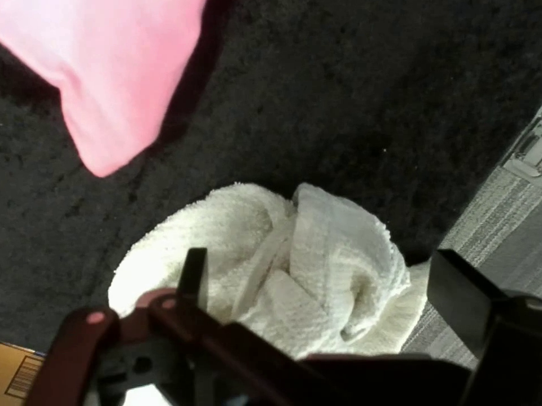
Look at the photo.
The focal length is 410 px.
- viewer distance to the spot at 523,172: 122.8 centimeters
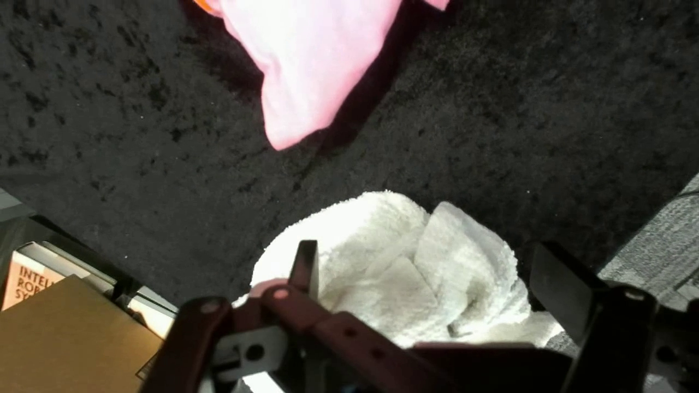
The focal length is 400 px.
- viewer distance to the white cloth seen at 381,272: 16.8 centimeters
